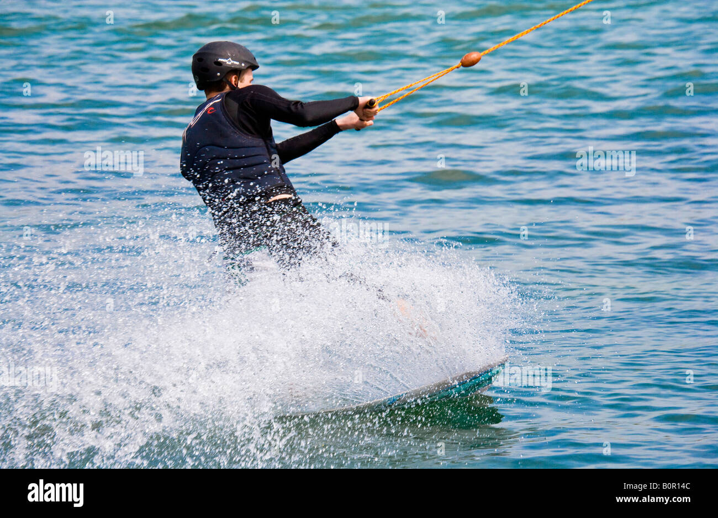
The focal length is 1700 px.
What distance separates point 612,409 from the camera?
10414 mm

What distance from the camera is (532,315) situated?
533 inches

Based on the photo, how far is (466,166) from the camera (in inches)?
840

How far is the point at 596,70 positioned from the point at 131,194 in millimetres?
11015

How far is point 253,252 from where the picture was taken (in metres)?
9.97

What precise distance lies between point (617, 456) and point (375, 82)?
60.1 ft

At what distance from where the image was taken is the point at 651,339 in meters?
12.5

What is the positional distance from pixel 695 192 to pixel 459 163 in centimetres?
341

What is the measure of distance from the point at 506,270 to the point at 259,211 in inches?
234

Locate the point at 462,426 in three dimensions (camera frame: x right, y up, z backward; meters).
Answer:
(0.61, -0.98, -9.99)

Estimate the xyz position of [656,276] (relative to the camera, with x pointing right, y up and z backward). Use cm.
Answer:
(263, -16, -1504)

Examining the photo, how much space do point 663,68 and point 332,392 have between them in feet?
59.0

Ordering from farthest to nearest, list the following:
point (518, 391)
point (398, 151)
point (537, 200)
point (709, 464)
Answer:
point (398, 151), point (537, 200), point (518, 391), point (709, 464)

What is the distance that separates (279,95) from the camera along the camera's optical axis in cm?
962

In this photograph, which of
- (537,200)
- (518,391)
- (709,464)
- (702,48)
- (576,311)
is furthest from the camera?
(702,48)

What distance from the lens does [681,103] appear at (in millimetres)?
24656

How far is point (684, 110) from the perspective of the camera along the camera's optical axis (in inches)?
953

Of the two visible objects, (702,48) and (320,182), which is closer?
(320,182)

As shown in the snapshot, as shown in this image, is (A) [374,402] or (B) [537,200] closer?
(A) [374,402]

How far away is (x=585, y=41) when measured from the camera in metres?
30.3

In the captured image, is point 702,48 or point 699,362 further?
point 702,48

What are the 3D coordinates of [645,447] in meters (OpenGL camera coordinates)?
(1.59, -1.04, -9.41)
